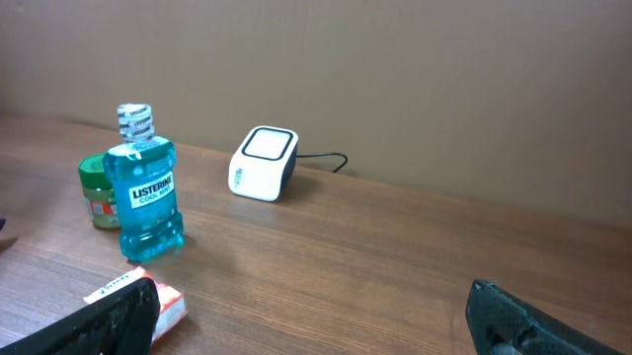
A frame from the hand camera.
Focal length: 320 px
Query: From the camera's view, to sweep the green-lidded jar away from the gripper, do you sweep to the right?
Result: no
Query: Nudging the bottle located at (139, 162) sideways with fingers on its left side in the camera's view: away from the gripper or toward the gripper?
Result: toward the gripper
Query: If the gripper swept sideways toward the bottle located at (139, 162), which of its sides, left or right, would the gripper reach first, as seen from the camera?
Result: right
